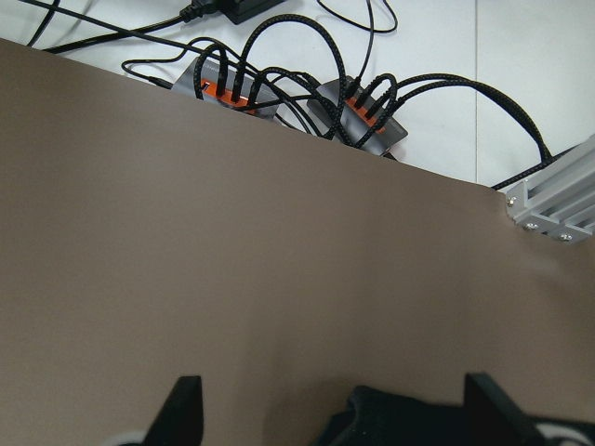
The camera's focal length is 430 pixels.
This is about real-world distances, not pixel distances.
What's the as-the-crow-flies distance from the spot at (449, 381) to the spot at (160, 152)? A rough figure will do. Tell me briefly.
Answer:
Best guess: 26cm.
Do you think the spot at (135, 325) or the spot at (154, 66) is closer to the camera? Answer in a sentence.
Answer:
The spot at (135, 325) is closer.
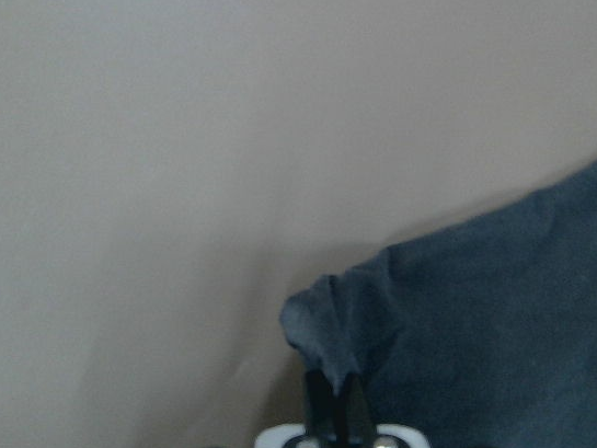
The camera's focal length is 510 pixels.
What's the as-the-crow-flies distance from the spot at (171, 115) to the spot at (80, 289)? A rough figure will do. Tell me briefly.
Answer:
Best guess: 7cm.
